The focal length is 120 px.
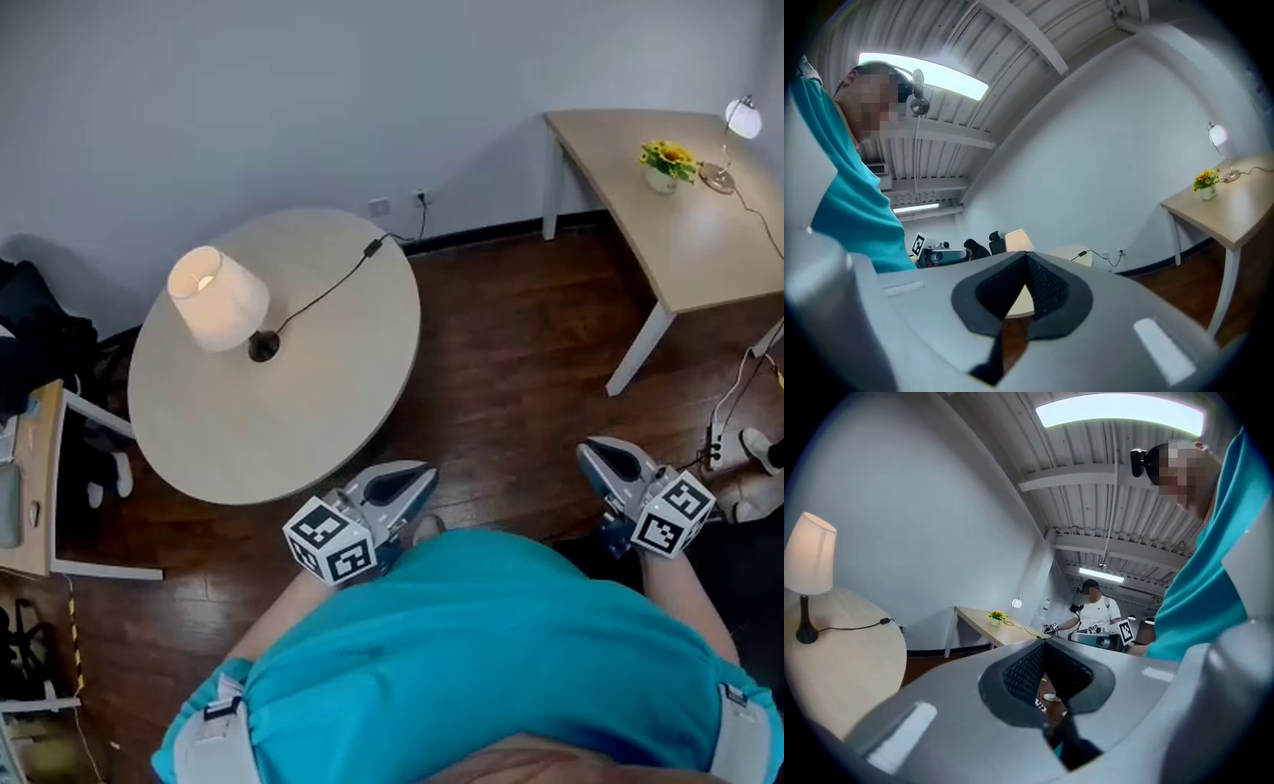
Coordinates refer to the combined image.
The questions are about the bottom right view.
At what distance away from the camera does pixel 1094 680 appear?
4.7 cm

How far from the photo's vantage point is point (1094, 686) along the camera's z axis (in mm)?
42

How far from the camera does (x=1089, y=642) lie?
23.8cm

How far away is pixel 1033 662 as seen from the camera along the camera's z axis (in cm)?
8.5

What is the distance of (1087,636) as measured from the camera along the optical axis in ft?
0.80

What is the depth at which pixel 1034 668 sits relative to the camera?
0.09 m

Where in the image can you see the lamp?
(808, 556)
